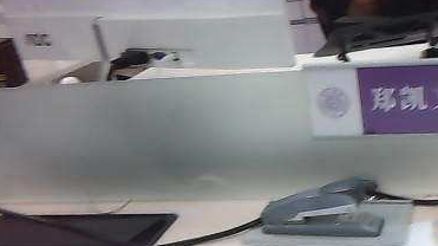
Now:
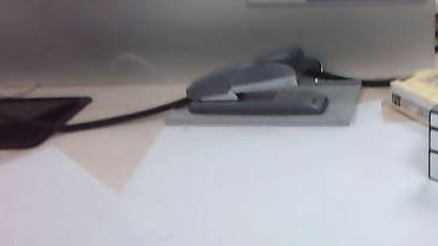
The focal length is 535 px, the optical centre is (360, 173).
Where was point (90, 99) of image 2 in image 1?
[176, 216]
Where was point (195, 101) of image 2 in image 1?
[269, 223]
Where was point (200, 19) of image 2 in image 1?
[271, 148]
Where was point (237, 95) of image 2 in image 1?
[304, 218]
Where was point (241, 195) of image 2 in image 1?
out of view
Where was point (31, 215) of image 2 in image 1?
out of view
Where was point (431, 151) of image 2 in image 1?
out of view
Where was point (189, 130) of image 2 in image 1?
out of view
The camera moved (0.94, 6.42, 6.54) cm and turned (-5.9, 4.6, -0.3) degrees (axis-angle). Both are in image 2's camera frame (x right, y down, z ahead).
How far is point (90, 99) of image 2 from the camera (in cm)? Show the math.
Same point in image 1: (176, 216)
Lens distortion: small
With the camera's turn undone = (176, 216) rotated by (5.9, -4.6, 0.3) degrees = (127, 160)
Parallax in y = 160 - 99 = 61 px
Pixels from centre = 160 - 173 = -13 px
Depth = (focal length * move down - pixels from centre * move ahead) / parallax = (535 * 6.42 - (-13) * 6.54) / 61 = (3434.7 - (-85.02)) / 61 = 3519.72 / 61 = 57.7 cm
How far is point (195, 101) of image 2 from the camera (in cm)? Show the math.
Same point in image 1: (269, 223)
Lens distortion: small
With the camera's turn undone = (269, 223) rotated by (5.9, -4.6, 0.3) degrees = (224, 168)
Parallax in y = 168 - 101 = 67 px
Pixels from centre = 168 - 173 = -5 px
Depth = (focal length * move down - pixels from centre * move ahead) / parallax = (535 * 6.42 - (-5) * 6.54) / 67 = (3434.7 - (-32.7)) / 67 = 3467.4 / 67 = 51.8 cm
